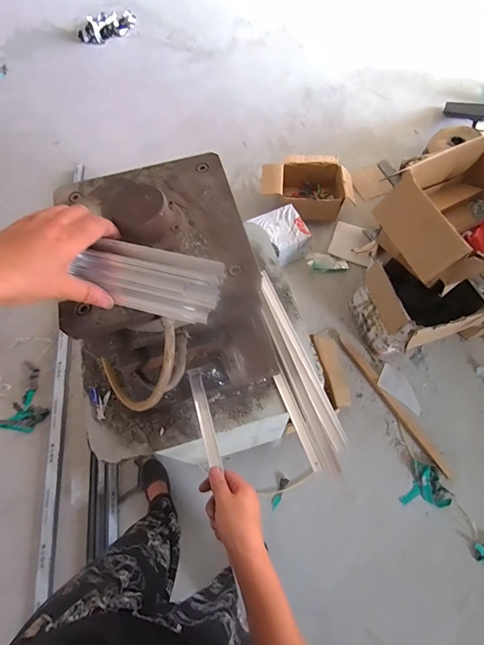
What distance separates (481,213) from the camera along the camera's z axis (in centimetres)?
118.2

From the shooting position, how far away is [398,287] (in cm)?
149.1

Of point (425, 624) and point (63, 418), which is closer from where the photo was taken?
point (425, 624)

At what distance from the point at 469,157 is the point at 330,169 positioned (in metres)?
0.810

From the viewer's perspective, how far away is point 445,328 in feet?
3.966

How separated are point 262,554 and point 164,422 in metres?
0.259

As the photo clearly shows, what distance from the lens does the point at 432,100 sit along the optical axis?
2.248 metres

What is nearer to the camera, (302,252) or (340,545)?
(340,545)

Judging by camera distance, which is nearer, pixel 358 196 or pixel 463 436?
pixel 463 436

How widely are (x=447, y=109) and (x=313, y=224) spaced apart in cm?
127.8

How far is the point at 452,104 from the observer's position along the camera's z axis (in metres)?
2.141

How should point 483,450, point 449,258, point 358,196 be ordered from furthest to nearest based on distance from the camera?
1. point 358,196
2. point 483,450
3. point 449,258

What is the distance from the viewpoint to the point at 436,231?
1.000 meters

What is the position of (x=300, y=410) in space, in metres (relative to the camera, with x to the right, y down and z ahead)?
(0.100, 0.150, 0.587)

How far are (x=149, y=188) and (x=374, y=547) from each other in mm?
1427

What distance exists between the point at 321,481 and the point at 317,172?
1.523 meters

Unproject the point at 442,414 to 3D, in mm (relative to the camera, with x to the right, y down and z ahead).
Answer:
(839, 382, 1433)

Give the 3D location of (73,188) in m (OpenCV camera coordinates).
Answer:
(-0.220, -0.175, 0.448)

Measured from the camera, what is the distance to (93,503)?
4.197ft

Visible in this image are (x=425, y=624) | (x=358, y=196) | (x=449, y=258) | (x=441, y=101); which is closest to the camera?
(x=449, y=258)

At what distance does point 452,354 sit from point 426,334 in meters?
0.438

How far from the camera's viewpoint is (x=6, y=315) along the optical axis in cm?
152.9

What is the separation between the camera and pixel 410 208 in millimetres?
1061
